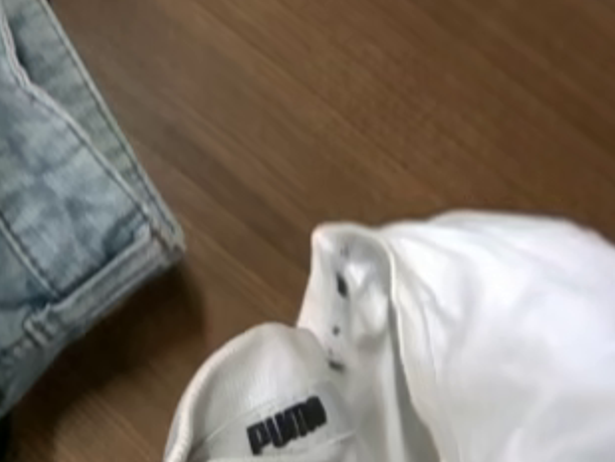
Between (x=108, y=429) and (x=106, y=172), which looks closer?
(x=106, y=172)

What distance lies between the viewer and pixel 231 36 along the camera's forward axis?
307 mm

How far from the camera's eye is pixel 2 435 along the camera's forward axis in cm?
22.6

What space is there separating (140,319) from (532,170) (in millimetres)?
191

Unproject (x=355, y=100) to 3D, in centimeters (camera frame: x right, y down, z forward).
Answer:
(2.0, -5.9, 31.1)

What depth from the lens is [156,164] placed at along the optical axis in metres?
0.278

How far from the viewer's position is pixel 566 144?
33.0cm

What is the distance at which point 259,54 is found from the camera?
12.09 inches

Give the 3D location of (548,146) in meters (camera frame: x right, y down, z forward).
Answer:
(0.108, -0.038, 0.327)

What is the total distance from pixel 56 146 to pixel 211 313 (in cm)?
10.1

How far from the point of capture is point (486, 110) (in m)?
0.326

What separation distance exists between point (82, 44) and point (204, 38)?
2.20 inches

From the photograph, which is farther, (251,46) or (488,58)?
(488,58)

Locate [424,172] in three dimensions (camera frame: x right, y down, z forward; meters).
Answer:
(0.051, -0.026, 0.308)

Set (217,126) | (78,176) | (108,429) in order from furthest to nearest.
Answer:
(217,126) > (108,429) > (78,176)

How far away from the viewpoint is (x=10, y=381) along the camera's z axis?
0.191 m

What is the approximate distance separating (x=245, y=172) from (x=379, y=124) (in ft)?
0.219

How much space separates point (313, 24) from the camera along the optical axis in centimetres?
31.9

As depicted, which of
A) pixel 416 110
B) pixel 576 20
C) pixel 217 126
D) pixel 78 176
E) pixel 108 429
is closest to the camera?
pixel 78 176

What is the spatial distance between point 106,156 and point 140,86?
0.102 meters

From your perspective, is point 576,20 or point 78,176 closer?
point 78,176

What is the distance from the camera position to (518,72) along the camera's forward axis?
33.7 centimetres

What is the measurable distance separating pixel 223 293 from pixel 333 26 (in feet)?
0.462
